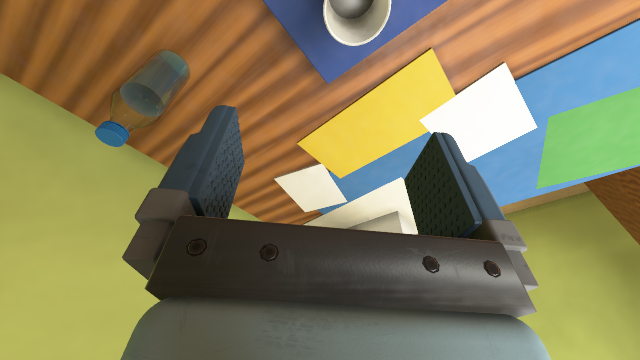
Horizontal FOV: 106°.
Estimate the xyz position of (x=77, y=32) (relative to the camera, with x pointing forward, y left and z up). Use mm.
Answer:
(440, 438, 266)

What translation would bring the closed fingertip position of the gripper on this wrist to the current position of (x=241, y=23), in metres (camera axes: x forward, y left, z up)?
(0.295, 0.143, 0.256)

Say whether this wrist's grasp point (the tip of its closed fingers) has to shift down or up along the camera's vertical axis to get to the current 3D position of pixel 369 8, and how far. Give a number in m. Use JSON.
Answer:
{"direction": "up", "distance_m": 0.248}

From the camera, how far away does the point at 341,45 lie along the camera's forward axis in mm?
425

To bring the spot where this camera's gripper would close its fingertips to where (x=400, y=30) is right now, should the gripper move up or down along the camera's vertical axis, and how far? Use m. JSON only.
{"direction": "up", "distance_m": 0.232}

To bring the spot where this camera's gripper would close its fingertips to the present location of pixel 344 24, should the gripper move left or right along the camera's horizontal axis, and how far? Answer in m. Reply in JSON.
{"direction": "right", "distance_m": 0.031}

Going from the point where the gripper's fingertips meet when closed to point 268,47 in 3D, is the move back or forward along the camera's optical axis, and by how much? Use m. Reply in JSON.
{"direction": "forward", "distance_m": 0.324}

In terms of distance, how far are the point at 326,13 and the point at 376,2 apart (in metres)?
0.095

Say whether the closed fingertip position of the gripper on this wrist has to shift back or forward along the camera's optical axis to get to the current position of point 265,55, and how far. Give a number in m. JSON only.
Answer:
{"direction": "forward", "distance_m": 0.335}

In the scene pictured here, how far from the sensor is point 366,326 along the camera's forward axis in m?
0.054

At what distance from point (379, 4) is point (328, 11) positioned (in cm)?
7.2

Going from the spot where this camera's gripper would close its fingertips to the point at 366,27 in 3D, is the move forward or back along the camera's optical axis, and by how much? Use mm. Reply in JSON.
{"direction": "forward", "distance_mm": 222}

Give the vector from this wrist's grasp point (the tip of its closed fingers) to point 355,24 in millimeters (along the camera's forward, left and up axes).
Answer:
(244, -48, 222)

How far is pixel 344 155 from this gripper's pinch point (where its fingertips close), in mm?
525

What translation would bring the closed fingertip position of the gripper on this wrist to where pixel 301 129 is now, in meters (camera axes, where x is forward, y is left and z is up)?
(0.467, 0.052, 0.107)

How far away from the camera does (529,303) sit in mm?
62

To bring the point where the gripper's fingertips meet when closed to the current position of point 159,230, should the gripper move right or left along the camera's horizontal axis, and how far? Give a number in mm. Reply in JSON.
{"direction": "left", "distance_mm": 52}

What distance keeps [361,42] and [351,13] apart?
0.296 ft

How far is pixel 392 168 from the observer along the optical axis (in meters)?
0.685

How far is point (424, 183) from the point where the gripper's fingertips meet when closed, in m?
0.051
